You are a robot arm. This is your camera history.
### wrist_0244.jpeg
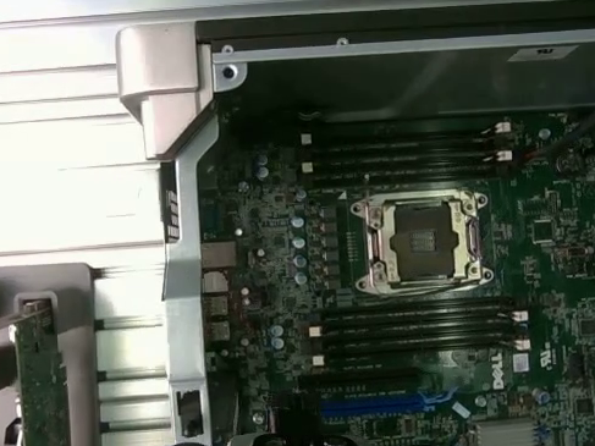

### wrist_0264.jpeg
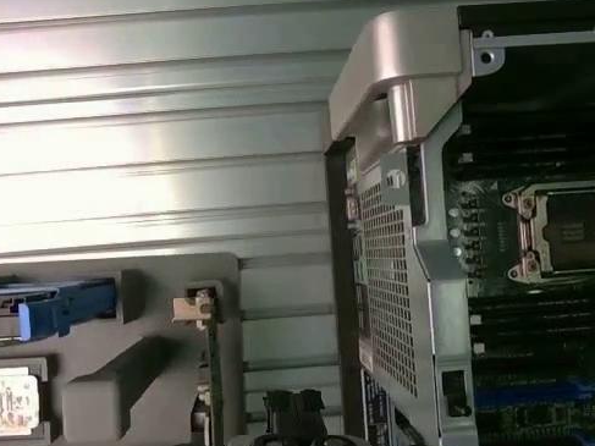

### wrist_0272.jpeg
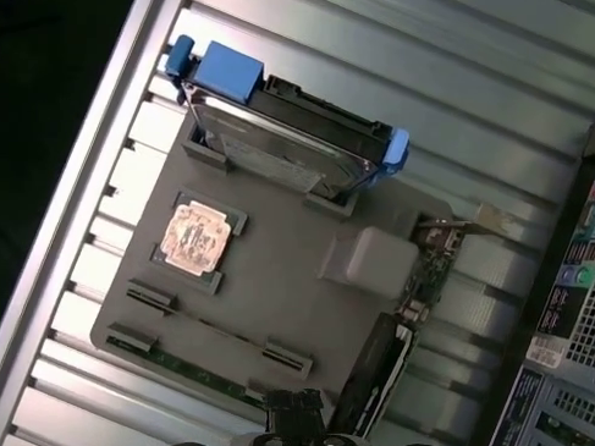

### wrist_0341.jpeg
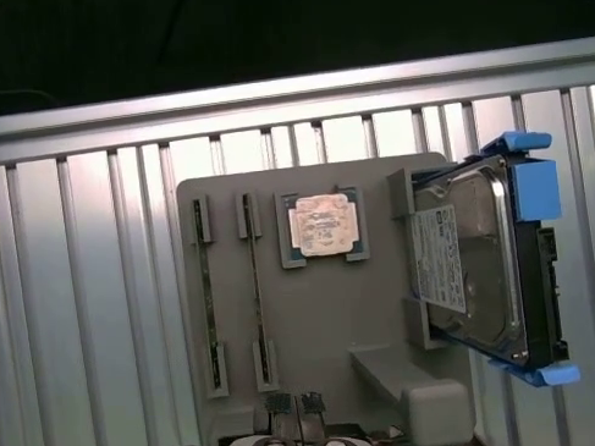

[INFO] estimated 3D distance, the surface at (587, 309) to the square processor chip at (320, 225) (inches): 8.8
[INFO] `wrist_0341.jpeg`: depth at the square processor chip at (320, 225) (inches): 13.9
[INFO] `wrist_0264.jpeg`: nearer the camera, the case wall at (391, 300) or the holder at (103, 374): holder
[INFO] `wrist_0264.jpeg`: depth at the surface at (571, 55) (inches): 9.6
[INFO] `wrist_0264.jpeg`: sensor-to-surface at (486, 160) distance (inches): 14.4
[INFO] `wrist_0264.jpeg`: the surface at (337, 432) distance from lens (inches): 14.3
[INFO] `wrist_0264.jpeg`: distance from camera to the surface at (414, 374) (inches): 9.2
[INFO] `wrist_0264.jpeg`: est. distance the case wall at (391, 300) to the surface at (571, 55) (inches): 5.8
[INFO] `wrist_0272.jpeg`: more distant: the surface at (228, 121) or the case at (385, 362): case at (385, 362)
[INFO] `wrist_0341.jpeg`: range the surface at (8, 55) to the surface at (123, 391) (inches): 45.3
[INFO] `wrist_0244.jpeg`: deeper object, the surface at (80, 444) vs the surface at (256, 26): surface at (80, 444)
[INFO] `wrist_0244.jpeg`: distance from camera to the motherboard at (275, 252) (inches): 13.9
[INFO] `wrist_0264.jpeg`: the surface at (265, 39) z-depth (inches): 15.0
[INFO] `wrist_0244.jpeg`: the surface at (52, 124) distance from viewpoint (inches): 14.3
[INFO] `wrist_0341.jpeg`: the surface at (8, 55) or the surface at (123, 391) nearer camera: surface at (123, 391)
